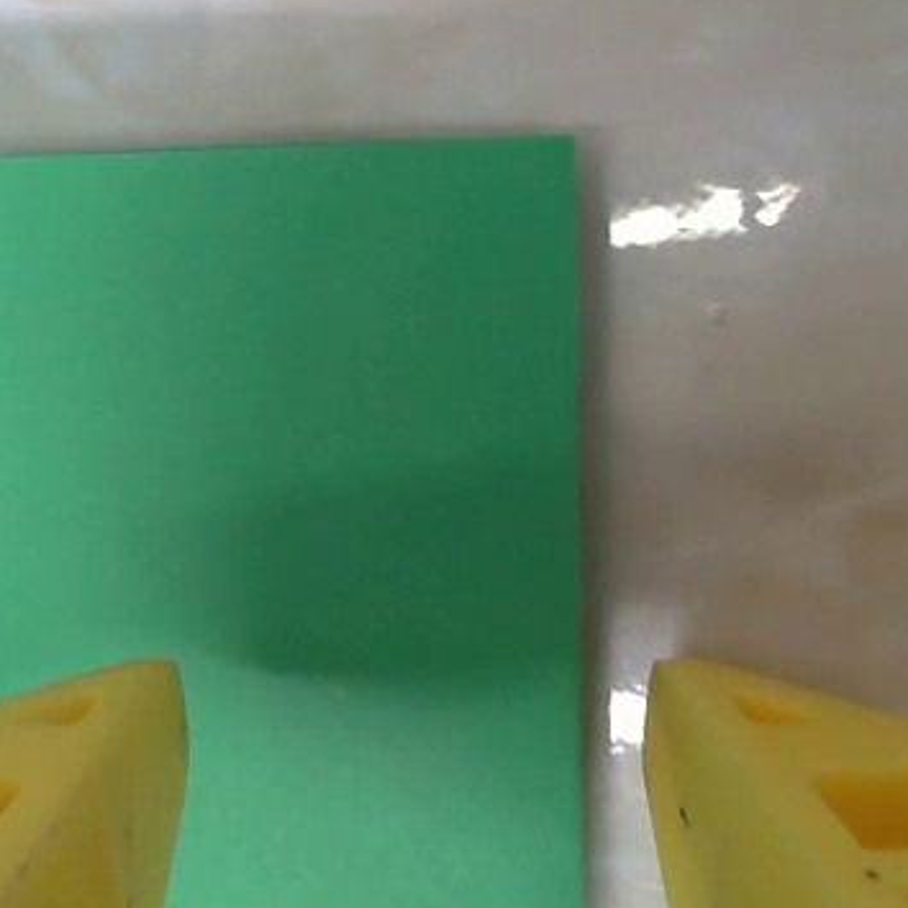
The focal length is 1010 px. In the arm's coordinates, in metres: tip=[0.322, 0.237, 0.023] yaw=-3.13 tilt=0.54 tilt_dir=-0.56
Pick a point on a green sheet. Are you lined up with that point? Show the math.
Green sheet: pixel (224, 411)
Going straight down, the gripper lands at: (473, 647)
Gap right in the image ≈ -0.029 m
Gap up in the image ≈ 0.022 m
Image right, in the arm's axes = (cos(yaw), sin(yaw)) = (cos(-3.13), sin(-3.13)) = (-1.000, -0.012)
Image up, in the arm's axes = (-sin(yaw), cos(yaw)) = (0.012, -1.000)
Move = gap right · image right + gap up · image up = -0.029 · (-1.000, -0.012) + 0.022 · (0.012, -1.000) = (0.029, -0.022) m
Goal = tip + move = (0.322, 0.237) + (0.029, -0.022) = (0.351, 0.215) m
Distance to move = √(0.029² + (-0.022)²) = 0.036 m
Lined up (within 0.02 m)? 0.036 ≥ 0.02, so no
